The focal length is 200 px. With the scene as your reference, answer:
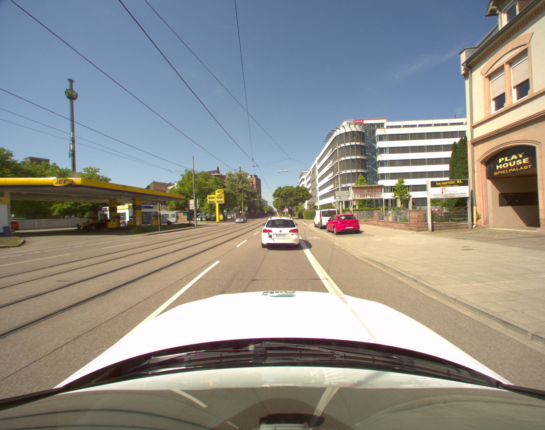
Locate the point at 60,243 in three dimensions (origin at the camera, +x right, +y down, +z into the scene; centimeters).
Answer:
(-1627, 221, 1536)

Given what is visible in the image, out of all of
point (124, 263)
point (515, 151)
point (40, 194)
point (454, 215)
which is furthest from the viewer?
point (40, 194)

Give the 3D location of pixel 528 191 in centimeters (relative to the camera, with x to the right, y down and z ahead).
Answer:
(1101, -97, 892)

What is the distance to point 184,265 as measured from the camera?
20.7 ft

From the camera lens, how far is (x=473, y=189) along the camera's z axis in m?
11.8

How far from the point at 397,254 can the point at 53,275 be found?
1031 cm

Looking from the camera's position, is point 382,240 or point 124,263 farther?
point 382,240

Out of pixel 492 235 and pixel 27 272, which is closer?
pixel 27 272

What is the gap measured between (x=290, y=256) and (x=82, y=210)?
63.0 metres

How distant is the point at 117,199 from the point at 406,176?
200 feet

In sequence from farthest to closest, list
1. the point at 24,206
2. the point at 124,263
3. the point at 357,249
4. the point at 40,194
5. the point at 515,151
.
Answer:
the point at 24,206
the point at 40,194
the point at 515,151
the point at 357,249
the point at 124,263

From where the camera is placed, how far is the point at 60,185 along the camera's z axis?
62.8 ft

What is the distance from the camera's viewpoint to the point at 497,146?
1014 cm

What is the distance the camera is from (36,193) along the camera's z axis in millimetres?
22840

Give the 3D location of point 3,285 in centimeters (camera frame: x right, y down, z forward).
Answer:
(-681, 176, 510)

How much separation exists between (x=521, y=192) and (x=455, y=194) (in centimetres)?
281

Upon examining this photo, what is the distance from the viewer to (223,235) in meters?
15.8

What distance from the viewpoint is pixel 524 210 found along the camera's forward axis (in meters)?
9.08

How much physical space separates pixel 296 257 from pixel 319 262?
1170mm

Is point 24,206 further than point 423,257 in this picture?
Yes

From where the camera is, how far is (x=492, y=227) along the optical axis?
1071 centimetres

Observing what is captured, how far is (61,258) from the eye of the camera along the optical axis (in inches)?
328

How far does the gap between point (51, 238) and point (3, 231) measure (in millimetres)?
4907
